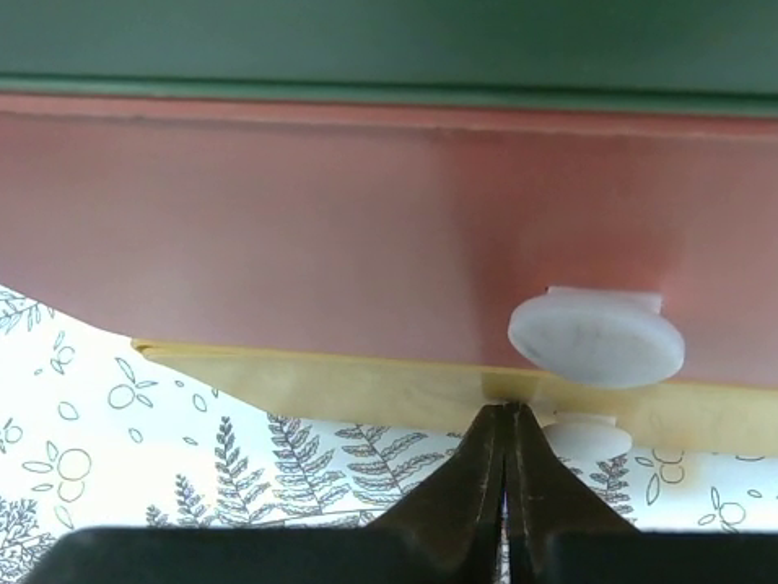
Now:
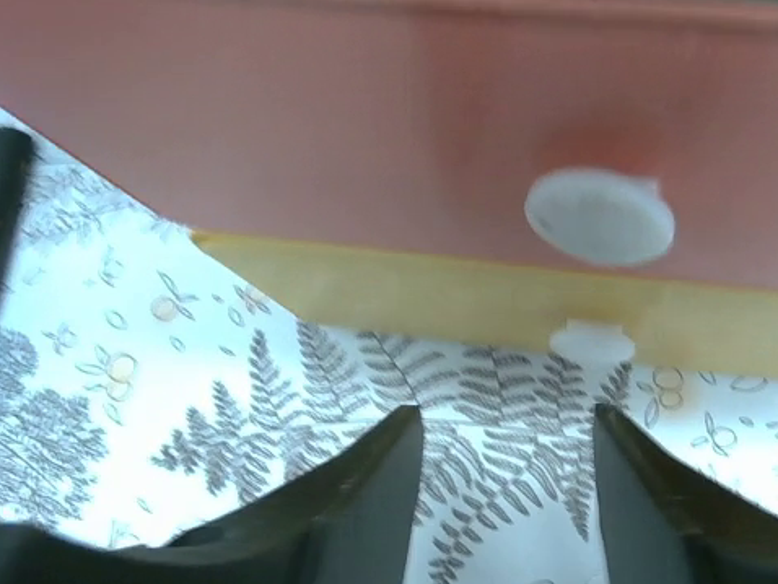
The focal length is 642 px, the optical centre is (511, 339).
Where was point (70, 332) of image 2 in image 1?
[17, 427]
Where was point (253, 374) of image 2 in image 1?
[219, 466]
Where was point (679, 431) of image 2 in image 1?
[683, 508]
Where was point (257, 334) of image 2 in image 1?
[224, 421]
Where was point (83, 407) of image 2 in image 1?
[30, 510]
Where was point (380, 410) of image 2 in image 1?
[359, 501]
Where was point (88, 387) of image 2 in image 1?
[36, 488]
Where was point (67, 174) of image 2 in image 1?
hidden
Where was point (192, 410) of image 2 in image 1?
[153, 509]
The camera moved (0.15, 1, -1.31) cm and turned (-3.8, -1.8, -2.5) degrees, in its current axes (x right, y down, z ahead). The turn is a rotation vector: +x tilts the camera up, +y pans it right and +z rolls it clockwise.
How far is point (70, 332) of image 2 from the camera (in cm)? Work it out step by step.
In image 1: (17, 427)
Lens distortion: small
Corrected for the turn = (17, 427) rotated by (3.8, 1.8, 2.5) degrees = (49, 362)
Shift in y = 362 − 332 = 30 px
Pixels from centre = 362 − 339 = 23 px
Depth = (focal length × move down − pixels from centre × move ahead) / shift = (642 × 1 − 23 × (-1.31)) / 30 = (642 − (-30.13)) / 30 = 672.13 / 30 = 22.4 cm
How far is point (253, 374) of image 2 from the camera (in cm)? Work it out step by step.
In image 1: (219, 466)
Lens distortion: small
Corrected for the turn = (219, 466) rotated by (3.8, 1.8, 2.5) degrees = (242, 409)
Shift in y = 409 − 374 = 35 px
Pixels from centre = 409 − 339 = 70 px
Depth = (focal length × move down − pixels from centre × move ahead) / shift = (642 × 1 − 70 × (-1.31)) / 35 = (642 − (-91.7)) / 35 = 733.7 / 35 = 21.0 cm
